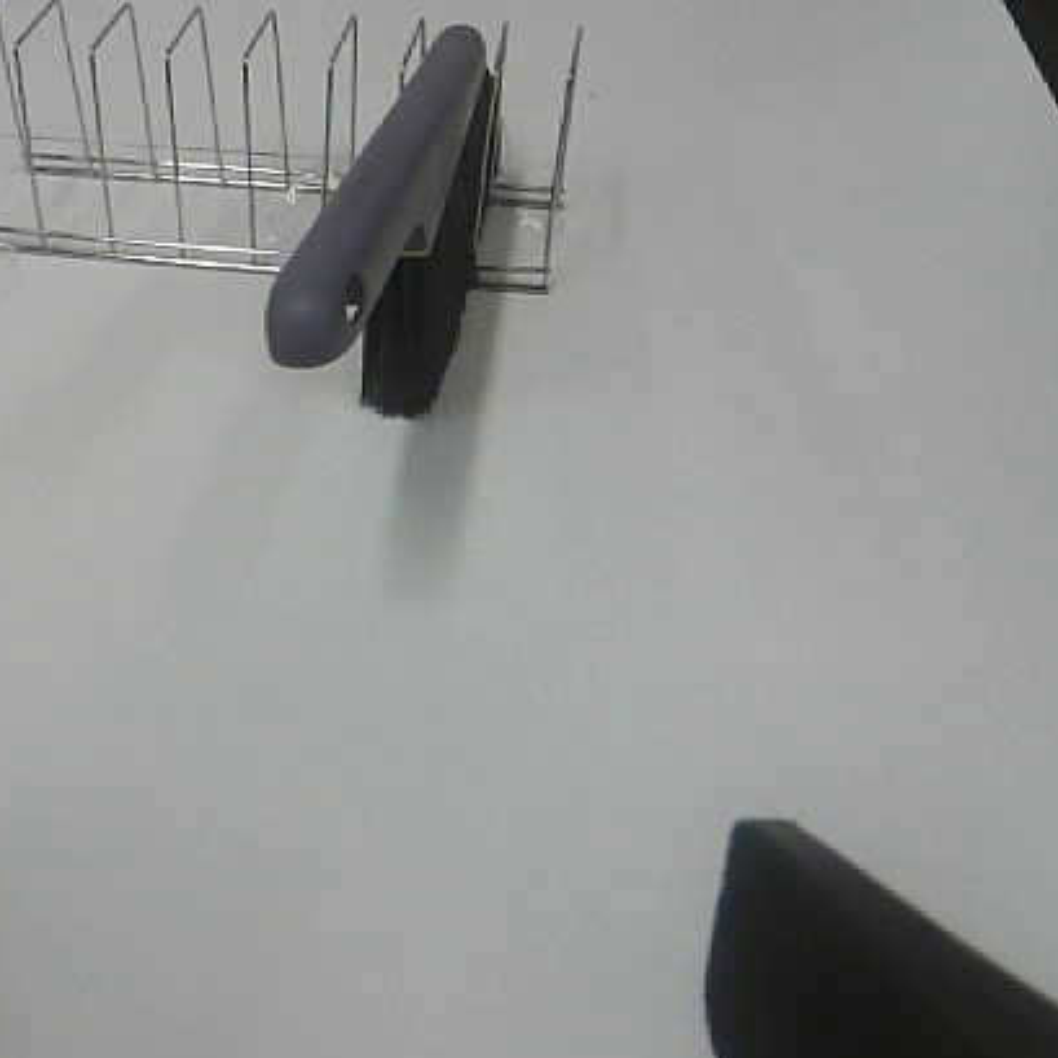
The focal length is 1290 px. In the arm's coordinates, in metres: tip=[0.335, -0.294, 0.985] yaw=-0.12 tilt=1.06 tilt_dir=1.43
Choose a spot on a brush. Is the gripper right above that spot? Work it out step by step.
Brush: at (394, 197)
Spot straight below the gripper: below the picture
Offset right in the picture: about 0.029 m
Offset up in the picture: about 0.327 m
Picture right, in the arm's axes = (cos(yaw), sin(yaw)) = (cos(-0.12), sin(-0.12)) = (0.993, -0.120)
Picture up, in the arm's axes = (-sin(yaw), cos(yaw)) = (0.120, 0.993)
Move = offset right * picture right + offset up * picture up = 0.029 * (0.993, -0.120) + 0.327 * (0.120, 0.993) = (0.068, 0.321) m
New position = tip + move = (0.335, -0.294) + (0.068, 0.321) = (0.403, 0.027) m
Length of the move = sqrt(0.068^2 + 0.321^2) = 0.328 m
Lined up (within 0.02 m)? 0.328 >= 0.02, so no
